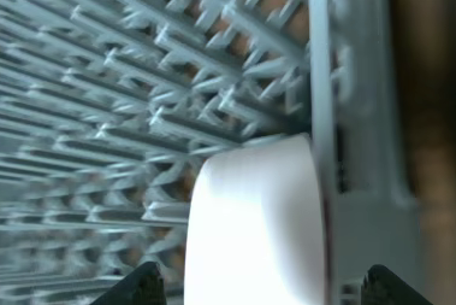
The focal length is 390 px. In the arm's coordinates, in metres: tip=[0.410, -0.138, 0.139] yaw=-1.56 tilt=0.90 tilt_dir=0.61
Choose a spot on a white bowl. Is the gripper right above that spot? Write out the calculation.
White bowl: pixel (255, 234)
Where the gripper would land: (320, 276)
Offset right in the image ≈ -0.020 m
Offset up in the image ≈ 0.012 m
Image right, in the arm's axes = (cos(yaw), sin(yaw)) = (cos(-1.56), sin(-1.56)) = (0.011, -1.000)
Image up, in the arm's axes = (-sin(yaw), cos(yaw)) = (1.000, 0.011)
Move = offset right · image right + offset up · image up = -0.020 · (0.011, -1.000) + 0.012 · (1.000, 0.011) = (0.012, 0.020) m
Target = tip + move = (0.410, -0.138) + (0.012, 0.020) = (0.422, -0.118) m
Length of the move = √(0.012² + 0.020²) = 0.023 m
Lined up (within 0.02 m)? 0.023 ≥ 0.02, so no
